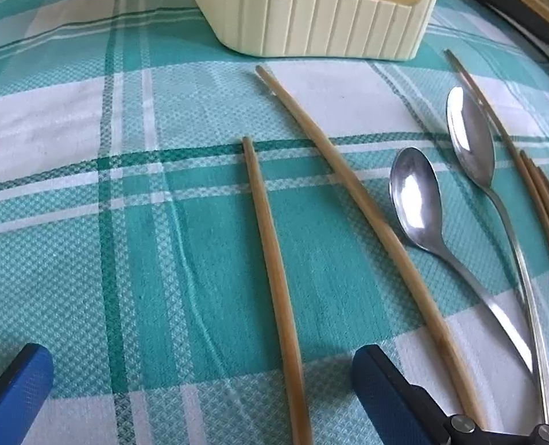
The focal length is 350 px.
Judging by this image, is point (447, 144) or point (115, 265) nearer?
point (115, 265)

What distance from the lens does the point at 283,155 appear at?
161mm

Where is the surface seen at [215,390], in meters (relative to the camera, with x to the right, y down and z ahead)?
(-0.017, 0.052, 0.101)

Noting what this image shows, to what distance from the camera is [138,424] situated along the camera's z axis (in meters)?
0.090

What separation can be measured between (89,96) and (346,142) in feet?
0.457

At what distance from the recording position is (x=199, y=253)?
127 mm

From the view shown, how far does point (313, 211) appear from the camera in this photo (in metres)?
0.147

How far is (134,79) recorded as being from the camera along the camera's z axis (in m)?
0.180

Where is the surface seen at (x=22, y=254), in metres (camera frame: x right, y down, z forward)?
(-0.096, 0.011, 0.112)

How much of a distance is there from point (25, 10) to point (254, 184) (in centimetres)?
31.3

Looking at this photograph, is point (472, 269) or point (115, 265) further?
point (472, 269)

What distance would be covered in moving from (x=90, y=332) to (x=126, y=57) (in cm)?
17.1

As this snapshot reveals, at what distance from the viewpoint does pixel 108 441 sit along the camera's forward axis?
0.084 m

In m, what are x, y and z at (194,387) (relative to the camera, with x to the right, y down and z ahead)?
(-0.023, 0.051, 0.100)

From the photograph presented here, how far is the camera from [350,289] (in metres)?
0.130

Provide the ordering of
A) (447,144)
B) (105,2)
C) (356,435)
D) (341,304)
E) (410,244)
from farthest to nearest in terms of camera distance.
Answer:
1. (105,2)
2. (447,144)
3. (410,244)
4. (341,304)
5. (356,435)

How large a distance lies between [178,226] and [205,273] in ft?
0.073

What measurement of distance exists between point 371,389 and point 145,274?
0.085 m

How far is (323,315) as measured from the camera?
122 millimetres

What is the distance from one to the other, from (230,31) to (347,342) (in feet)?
0.606

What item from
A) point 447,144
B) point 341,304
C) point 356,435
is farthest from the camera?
point 447,144

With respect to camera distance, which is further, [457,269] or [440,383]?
[457,269]

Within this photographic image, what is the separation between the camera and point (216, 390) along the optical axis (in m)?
0.101
